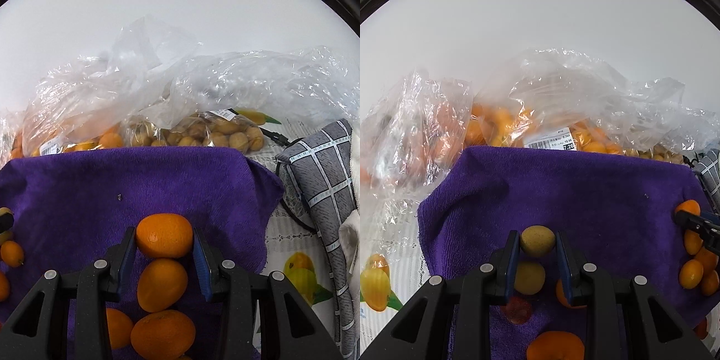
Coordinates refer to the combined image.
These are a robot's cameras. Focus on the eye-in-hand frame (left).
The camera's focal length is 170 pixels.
Operator: distance from camera to the purple towel near column 133, row 183 in inches?
Robot: 6.5 in.
Operator: Let's figure out how wide the orange near column 164, row 235 is. I need it in inches.
Robot: 1.4 in.
Operator: What's the distance to the orange near column 164, row 235 from the camera position in inches?
Robot: 3.9 in.
